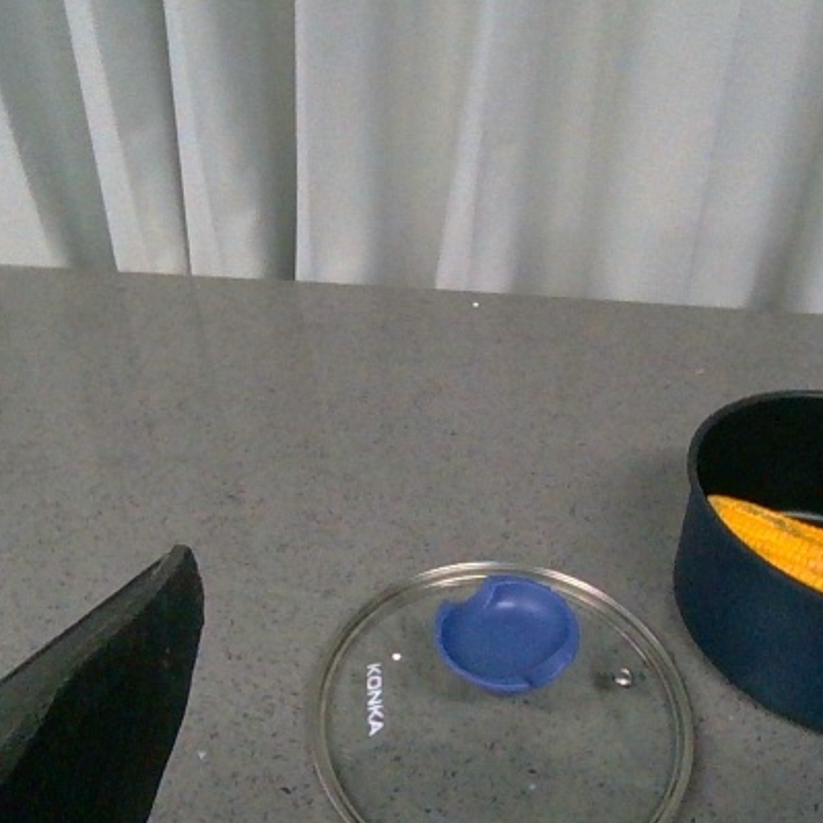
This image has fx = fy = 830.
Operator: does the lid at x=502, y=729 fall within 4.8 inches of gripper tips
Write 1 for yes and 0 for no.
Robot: 0
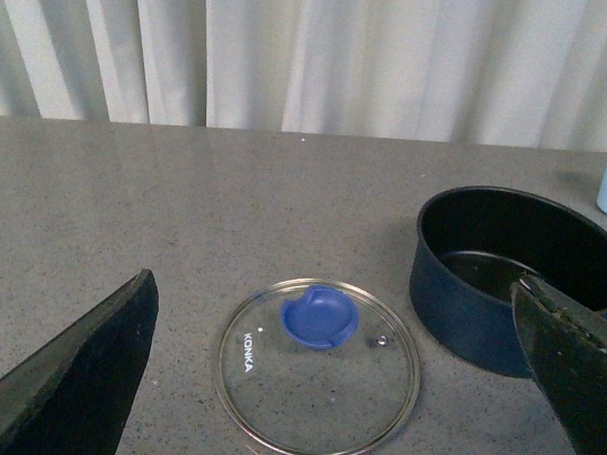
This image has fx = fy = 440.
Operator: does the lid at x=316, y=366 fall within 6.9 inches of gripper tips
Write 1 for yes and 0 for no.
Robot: 0
